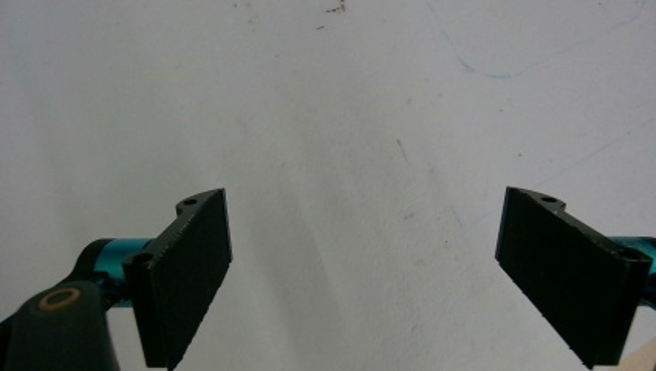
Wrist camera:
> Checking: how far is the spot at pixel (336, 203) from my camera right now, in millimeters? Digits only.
195
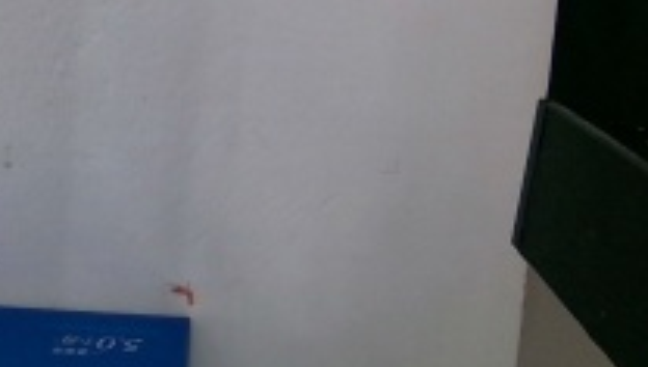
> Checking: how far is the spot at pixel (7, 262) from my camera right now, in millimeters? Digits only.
275
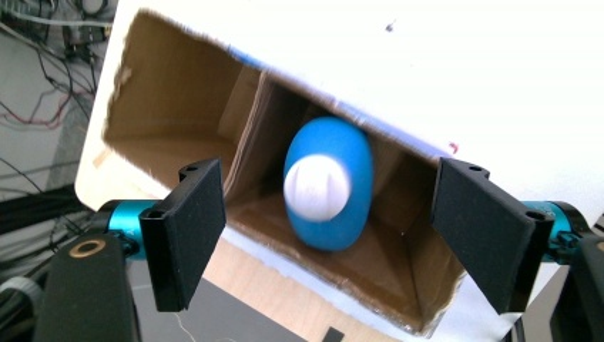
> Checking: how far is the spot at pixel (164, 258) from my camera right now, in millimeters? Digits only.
71
